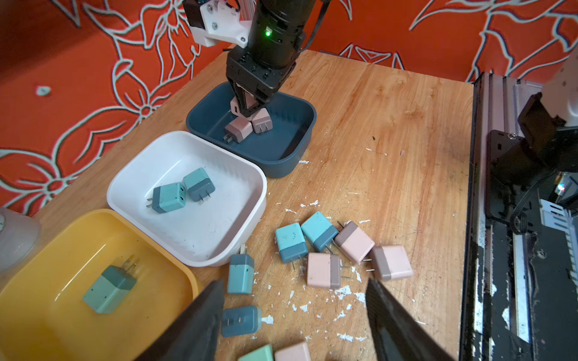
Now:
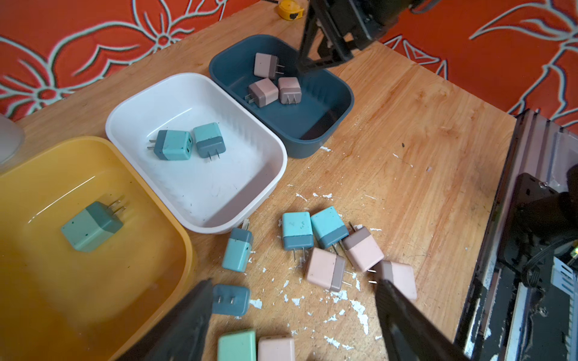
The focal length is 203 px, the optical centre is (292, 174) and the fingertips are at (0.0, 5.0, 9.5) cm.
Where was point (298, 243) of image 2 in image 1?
[294, 253]
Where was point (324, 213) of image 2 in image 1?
[312, 219]
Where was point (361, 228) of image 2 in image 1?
[348, 223]
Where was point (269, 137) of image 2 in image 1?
[248, 167]
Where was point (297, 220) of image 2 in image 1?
[288, 232]
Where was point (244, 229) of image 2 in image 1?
[242, 253]
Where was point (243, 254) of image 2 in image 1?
[245, 276]
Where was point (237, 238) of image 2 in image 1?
[237, 262]
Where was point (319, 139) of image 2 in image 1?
[292, 155]
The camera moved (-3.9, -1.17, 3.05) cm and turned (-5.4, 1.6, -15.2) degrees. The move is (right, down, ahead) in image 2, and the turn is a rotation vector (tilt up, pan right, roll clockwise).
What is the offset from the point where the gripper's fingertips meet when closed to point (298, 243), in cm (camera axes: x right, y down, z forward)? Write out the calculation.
Match in image 1: (294, 253)
Lens distortion: small
Without the rotation = (294, 253) rotated by (5.4, -1.6, 15.2) degrees = (271, 229)
Disparity in x = 271 - 298 = -27 px
Pixels from centre = 271 - 292 = -21 px
Depth = (focal length × move right - pixels from centre × move ahead) / disparity = (203 × (-3.9) - (-21) × 3.05) / (-27) = (-791.7 - (-64.05)) / (-27) = -727.65 / (-27) = 26.9 cm
Right of the camera ≈ 0.8 cm
Down from the camera ≈ 8.6 cm
From the fingertips = (right, down, depth) - fingertips = (0.8, 8.6, 26.9) - (0.0, 5.0, 9.5) = (0.8, 3.6, 17.4) cm
Between the fingers? no
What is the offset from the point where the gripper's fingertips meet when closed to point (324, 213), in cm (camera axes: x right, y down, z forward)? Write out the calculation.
Match in image 1: (312, 219)
Lens distortion: small
Without the rotation = (312, 219) rotated by (5.4, -1.6, 15.2) degrees = (296, 202)
Disparity in x = 296 - 324 = -28 px
Pixels from centre = 296 - 292 = 4 px
Depth = (focal length × move right - pixels from centre × move ahead) / disparity = (203 × (-3.9) - 4 × 3.05) / (-28) = (-791.7 - 12.2) / (-28) = -803.9 / (-28) = 28.7 cm
Right of the camera ≈ 4.6 cm
Down from the camera ≈ 5.1 cm
From the fingertips = (right, down, depth) - fingertips = (4.6, 5.1, 28.7) - (0.0, 5.0, 9.5) = (4.6, 0.1, 19.2) cm
Between the fingers? no
